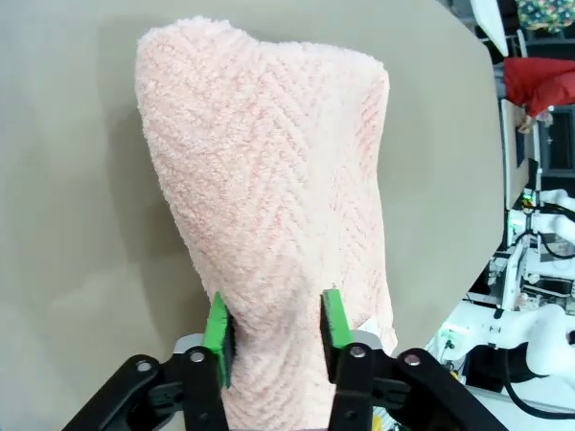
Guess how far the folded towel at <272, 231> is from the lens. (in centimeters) 14.2 cm.
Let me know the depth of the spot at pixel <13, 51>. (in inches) 4.9 in.
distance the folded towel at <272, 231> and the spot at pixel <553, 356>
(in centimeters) 95.1 cm.
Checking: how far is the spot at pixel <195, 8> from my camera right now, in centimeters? 20.1 cm.
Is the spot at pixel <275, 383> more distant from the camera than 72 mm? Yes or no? Yes.
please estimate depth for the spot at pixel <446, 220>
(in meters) 0.534 m.
